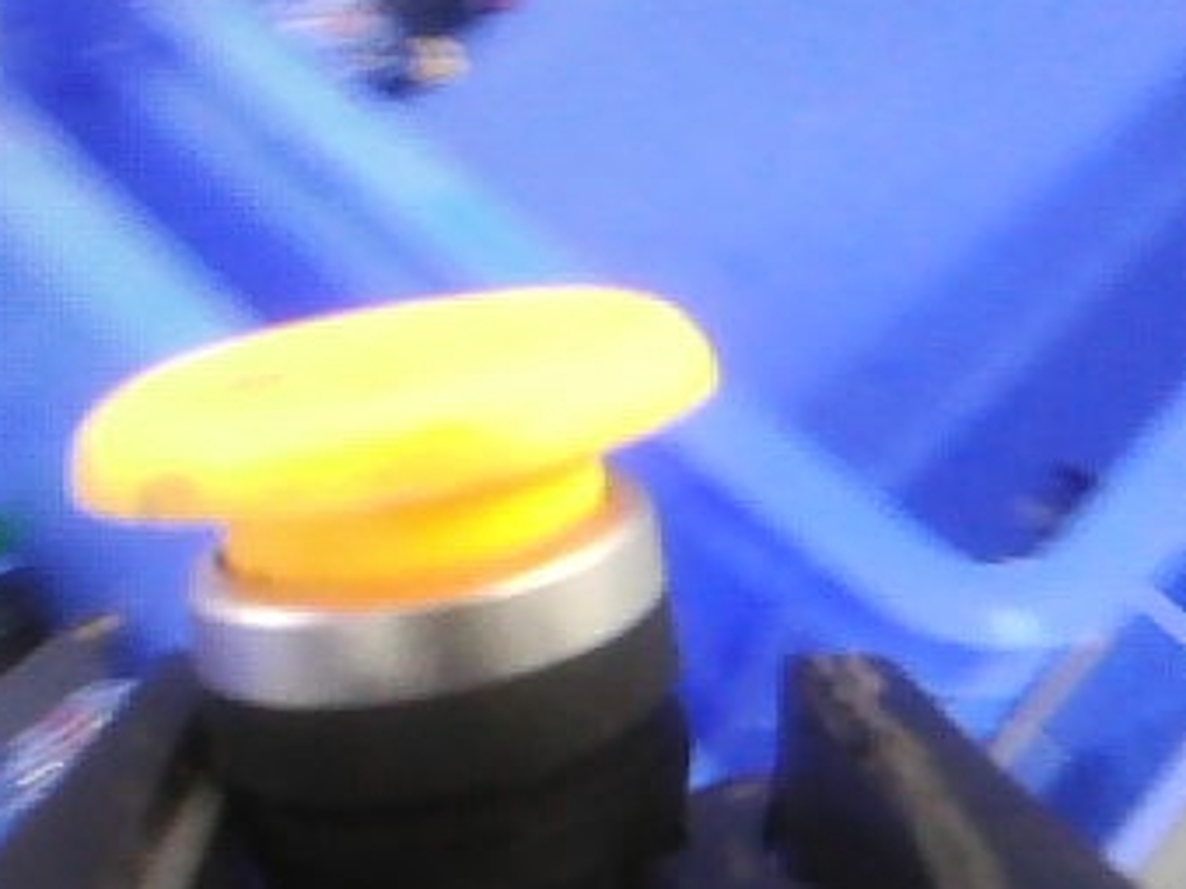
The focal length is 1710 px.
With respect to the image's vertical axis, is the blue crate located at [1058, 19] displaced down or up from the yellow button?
Up
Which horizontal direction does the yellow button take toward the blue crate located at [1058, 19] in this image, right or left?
Right
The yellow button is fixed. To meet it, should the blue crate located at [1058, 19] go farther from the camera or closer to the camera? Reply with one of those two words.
Closer
